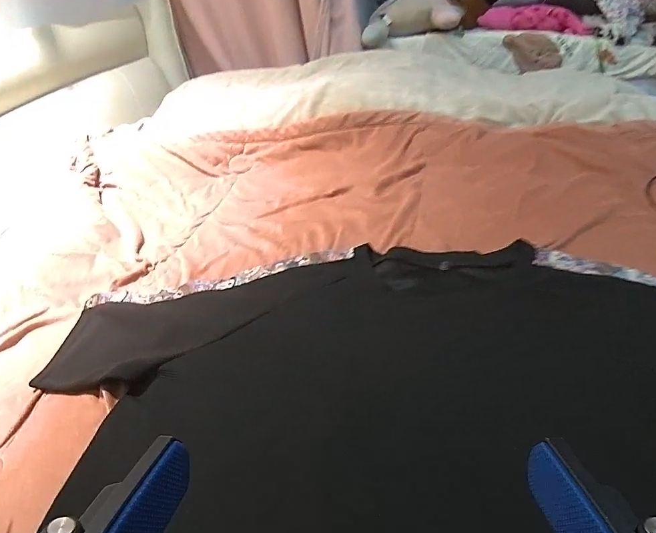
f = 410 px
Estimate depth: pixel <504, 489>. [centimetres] 28.1 cm.
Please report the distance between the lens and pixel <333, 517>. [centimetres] 29.9 cm.
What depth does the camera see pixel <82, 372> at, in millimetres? 501 mm.
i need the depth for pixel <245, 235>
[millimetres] 784 mm.
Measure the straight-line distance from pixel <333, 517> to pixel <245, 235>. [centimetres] 57.4 cm.
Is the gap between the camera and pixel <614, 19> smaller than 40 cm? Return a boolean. False
